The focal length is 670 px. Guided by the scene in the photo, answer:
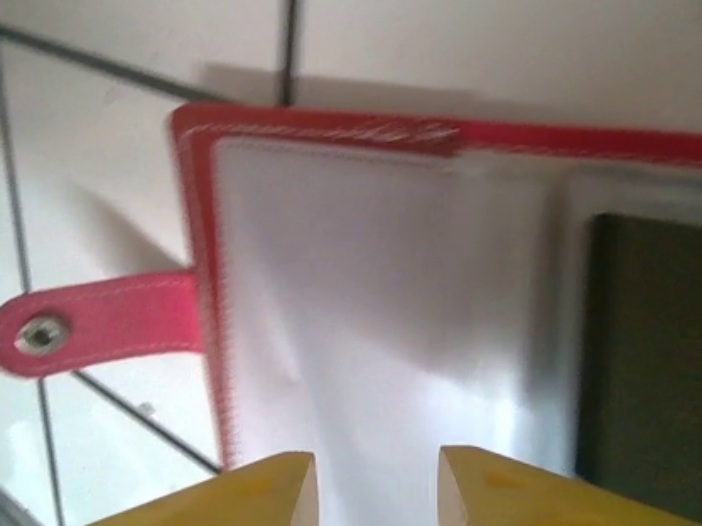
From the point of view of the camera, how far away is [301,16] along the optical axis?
0.370 ft

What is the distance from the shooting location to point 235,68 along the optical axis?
0.413 ft

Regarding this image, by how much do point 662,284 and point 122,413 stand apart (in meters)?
0.165

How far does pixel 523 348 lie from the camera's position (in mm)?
102

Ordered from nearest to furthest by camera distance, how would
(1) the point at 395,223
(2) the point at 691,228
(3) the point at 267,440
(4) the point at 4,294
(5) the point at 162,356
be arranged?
1. (2) the point at 691,228
2. (1) the point at 395,223
3. (3) the point at 267,440
4. (5) the point at 162,356
5. (4) the point at 4,294

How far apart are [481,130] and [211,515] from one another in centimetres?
6.4

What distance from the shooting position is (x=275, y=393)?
13.9cm

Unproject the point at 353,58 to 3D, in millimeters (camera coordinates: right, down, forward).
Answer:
(0, -34, 110)

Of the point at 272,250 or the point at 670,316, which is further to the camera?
the point at 272,250

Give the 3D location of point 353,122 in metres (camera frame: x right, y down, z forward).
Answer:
(0.000, -0.023, 0.109)

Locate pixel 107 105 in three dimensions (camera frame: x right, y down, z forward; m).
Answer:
(-0.056, -0.036, 0.153)

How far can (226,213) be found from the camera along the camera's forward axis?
13.0 centimetres

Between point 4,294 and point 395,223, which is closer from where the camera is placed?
point 395,223

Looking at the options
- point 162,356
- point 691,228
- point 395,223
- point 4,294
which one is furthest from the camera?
point 4,294

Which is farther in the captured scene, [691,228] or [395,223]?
[395,223]

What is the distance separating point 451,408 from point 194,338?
69 mm

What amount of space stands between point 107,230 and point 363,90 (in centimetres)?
9.0

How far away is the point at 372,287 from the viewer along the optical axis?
0.117 metres

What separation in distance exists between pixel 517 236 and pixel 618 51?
0.094 ft

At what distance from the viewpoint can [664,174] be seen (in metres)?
0.085

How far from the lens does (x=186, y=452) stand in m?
0.186

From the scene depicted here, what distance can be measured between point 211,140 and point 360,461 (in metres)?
0.069

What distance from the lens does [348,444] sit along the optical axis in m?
0.134
